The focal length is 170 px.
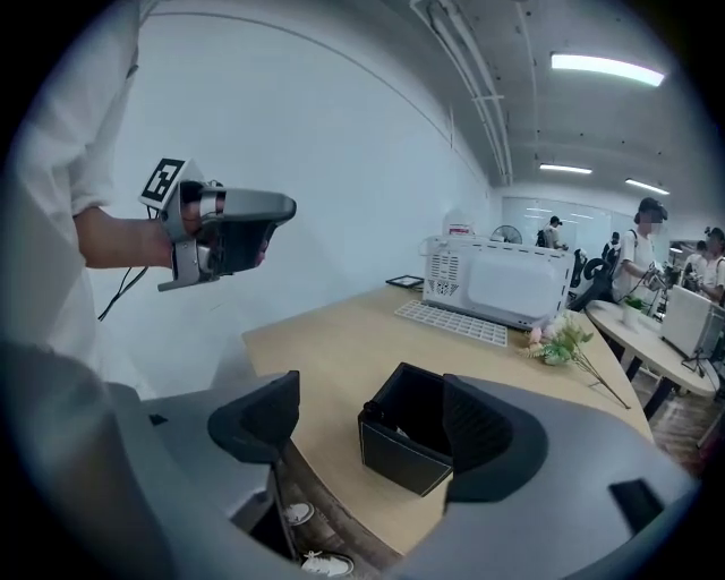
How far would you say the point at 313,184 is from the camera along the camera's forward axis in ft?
2.161

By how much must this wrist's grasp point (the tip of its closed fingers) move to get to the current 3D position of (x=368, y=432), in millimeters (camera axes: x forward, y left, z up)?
(21, -11, -72)

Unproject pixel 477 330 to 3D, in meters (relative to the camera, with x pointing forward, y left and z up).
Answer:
(0.463, -0.346, -0.119)

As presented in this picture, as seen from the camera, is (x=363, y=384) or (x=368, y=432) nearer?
(x=368, y=432)

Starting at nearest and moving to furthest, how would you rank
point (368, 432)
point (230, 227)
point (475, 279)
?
point (368, 432) < point (230, 227) < point (475, 279)

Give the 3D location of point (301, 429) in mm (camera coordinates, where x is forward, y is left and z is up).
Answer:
(208, 94, -209)

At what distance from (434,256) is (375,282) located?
1.784ft

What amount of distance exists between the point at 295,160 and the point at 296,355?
72.8 centimetres

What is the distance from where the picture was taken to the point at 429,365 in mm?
346

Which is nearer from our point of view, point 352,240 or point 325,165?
point 325,165

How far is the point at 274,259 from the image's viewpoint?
2.046 feet

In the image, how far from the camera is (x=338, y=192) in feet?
2.474

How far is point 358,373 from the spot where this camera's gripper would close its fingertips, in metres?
0.253

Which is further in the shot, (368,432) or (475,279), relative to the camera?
(475,279)

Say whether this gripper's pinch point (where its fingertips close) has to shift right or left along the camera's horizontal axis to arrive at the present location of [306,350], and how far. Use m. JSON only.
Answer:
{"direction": "left", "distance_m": 0.137}

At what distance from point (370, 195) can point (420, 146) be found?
831 millimetres

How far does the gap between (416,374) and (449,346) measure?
28.4 cm

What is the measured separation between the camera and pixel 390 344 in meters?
0.423

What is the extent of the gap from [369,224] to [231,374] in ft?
3.278

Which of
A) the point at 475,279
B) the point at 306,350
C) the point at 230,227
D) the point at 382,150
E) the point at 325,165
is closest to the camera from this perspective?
the point at 230,227

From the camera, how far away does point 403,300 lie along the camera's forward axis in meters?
0.714

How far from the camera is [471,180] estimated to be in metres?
2.280

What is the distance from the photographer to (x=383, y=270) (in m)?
1.112

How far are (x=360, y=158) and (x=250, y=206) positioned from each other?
2.987 ft

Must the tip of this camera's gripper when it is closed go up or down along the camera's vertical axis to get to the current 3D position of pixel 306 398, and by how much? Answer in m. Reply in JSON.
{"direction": "down", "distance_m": 0.137}

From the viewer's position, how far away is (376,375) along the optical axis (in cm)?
32.5

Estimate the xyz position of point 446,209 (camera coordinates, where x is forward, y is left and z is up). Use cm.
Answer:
(168.8, -91.4, 91.3)
